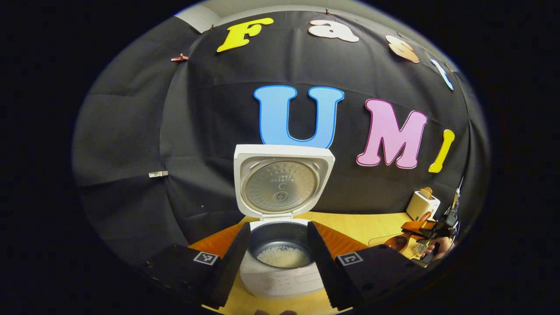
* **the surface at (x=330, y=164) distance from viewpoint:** 332 millimeters
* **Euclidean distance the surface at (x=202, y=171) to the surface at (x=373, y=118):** 827 millimeters
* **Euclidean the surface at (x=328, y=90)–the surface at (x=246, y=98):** 323 millimeters
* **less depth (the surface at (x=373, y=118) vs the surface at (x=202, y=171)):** the surface at (x=373, y=118)
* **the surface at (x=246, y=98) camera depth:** 502 millimeters
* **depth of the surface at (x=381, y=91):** 370 millimeters
